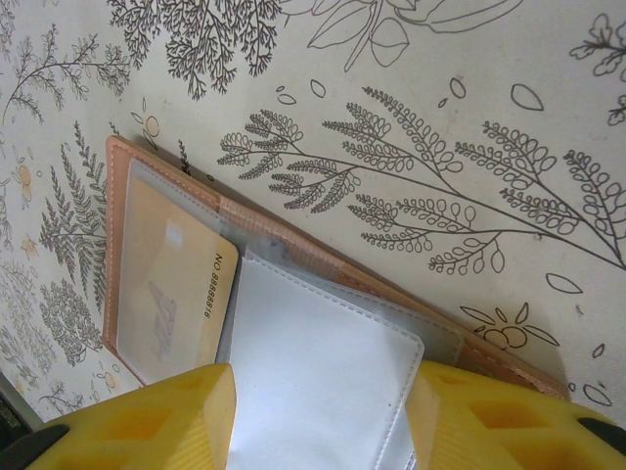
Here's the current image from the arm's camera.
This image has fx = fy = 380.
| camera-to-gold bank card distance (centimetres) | 13.7 |
